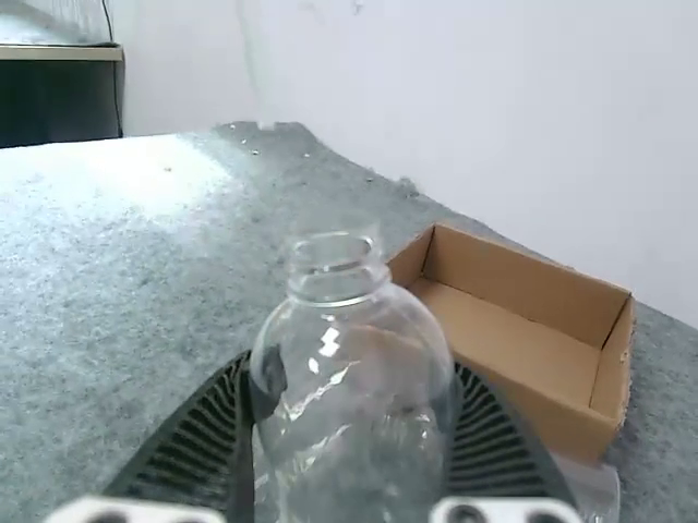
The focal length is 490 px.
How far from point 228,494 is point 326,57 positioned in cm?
69.8

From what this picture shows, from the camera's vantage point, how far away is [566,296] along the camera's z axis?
391 millimetres

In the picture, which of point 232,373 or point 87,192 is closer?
point 232,373

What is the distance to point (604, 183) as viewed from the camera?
0.488 m

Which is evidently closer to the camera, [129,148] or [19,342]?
[19,342]

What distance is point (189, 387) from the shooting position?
0.288m

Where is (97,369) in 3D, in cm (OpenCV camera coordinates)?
(-15.3, 6.3, 28.9)

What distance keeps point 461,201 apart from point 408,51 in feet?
0.636

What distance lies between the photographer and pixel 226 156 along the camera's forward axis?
60.6cm

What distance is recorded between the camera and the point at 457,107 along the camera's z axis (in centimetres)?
57.9

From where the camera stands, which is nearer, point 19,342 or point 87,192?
point 19,342

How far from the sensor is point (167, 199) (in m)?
0.481

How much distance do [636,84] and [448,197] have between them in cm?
23.9

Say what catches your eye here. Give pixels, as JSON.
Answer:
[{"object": "clear bottle", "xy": [349, 372]}]

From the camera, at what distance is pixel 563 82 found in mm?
490

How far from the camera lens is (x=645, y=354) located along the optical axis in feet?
1.245

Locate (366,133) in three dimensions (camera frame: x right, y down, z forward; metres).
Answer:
(0.011, -0.181, 0.687)

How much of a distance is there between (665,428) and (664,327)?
0.446ft
